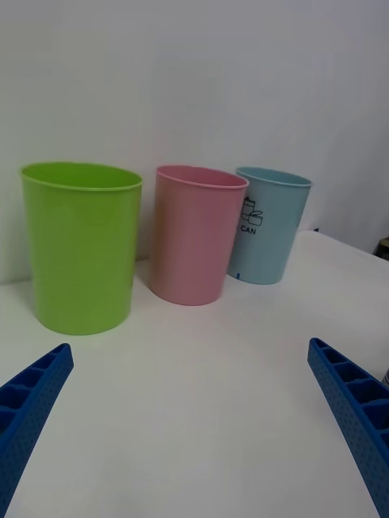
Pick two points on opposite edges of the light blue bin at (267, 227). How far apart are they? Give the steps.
Physical span ≈ 25.7 cm
Edge pixels: (264, 284), (274, 170)
Span in the image = √((274 - 264)² + (284 - 170)²) = 114 px
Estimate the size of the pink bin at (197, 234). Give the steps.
Physical span ≈ 26.0 cm
Edge pixels: (186, 305), (203, 167)
Span in the image = √((203 - 186)² + (305 - 167)²) = 139 px
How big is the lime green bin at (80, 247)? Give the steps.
Physical span ≈ 25.8 cm
Edge pixels: (81, 163), (81, 335)
Span in the image = 335 - 163 = 172 px
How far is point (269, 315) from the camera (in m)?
0.56
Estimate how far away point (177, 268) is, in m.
0.53
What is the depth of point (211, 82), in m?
0.60
